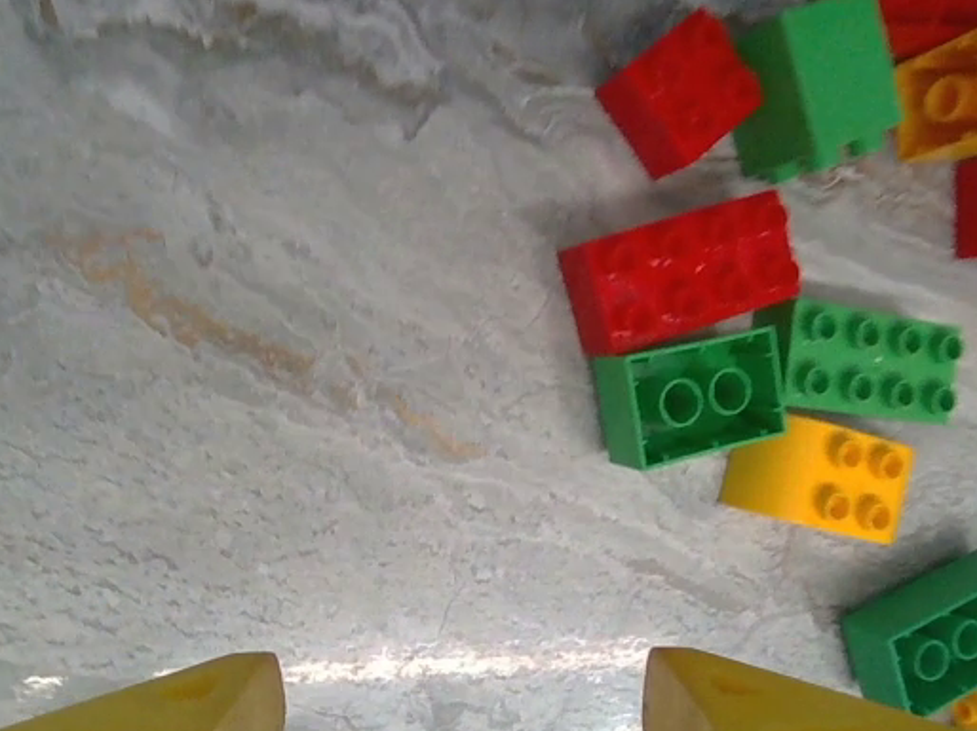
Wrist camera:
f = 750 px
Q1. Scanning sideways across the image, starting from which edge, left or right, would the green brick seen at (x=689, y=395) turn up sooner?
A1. right

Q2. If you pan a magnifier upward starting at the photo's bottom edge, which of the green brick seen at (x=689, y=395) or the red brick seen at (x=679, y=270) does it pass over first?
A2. the green brick

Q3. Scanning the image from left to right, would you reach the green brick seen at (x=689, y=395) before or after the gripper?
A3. after

